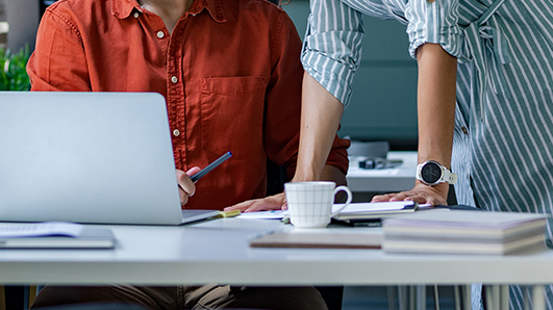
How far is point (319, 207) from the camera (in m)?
2.940
